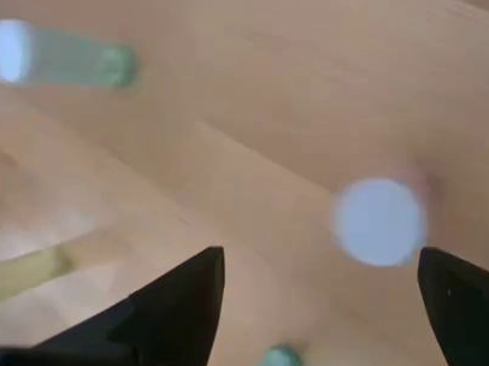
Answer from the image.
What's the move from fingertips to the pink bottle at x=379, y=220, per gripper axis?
0.015 meters right, 0.008 meters up, 0.011 meters forward
